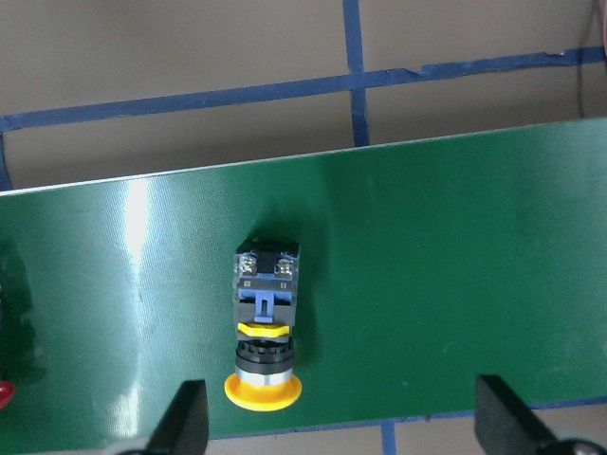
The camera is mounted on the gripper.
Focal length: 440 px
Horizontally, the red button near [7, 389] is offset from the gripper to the left.
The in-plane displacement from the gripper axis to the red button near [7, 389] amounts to 0.17 m to the left and 0.04 m down.
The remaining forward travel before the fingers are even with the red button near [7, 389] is 0.07 m.
